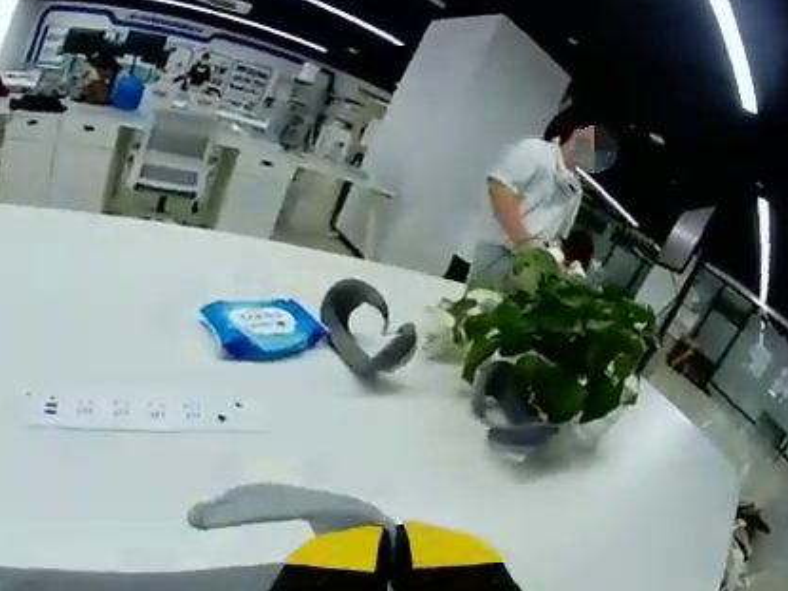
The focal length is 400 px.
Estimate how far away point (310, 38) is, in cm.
445.2
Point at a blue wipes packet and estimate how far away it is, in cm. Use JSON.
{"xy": [253, 329], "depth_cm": 54.2}
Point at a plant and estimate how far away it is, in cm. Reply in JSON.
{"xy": [578, 339], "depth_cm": 59.8}
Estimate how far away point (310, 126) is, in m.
3.006
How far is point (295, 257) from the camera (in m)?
0.918
